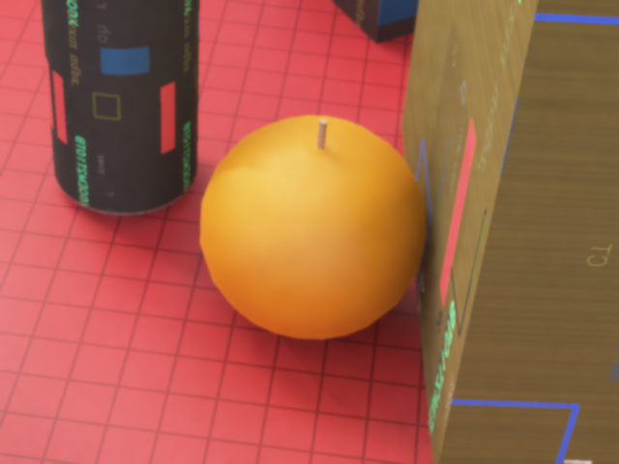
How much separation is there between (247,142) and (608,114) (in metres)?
0.146

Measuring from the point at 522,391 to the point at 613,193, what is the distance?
0.076m

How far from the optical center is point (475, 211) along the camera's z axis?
0.363 meters

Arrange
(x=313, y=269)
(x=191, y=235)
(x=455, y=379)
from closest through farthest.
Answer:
(x=455, y=379) < (x=313, y=269) < (x=191, y=235)

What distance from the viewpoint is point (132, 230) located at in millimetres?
488

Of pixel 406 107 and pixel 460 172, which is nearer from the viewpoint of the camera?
pixel 460 172

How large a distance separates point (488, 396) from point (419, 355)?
2.66 inches

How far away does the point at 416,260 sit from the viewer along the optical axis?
432 millimetres

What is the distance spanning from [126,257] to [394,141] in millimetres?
122

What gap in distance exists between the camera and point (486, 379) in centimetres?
38.2

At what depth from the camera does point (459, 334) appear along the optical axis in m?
0.380

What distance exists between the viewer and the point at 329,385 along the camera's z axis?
0.441m

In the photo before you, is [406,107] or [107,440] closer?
[107,440]

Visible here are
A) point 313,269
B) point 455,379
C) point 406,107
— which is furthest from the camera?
point 406,107

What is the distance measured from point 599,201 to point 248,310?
13.5cm

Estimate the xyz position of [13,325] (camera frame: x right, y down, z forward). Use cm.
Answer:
(-9.8, 3.1, 45.1)

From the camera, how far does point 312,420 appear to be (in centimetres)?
43.0

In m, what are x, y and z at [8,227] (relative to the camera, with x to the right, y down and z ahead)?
(-0.107, -0.002, 0.484)

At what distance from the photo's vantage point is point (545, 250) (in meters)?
0.348

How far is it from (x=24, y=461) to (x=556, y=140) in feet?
0.631

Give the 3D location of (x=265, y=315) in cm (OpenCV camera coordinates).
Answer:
(-1.4, 2.6, 42.6)

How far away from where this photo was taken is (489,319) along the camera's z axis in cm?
36.5
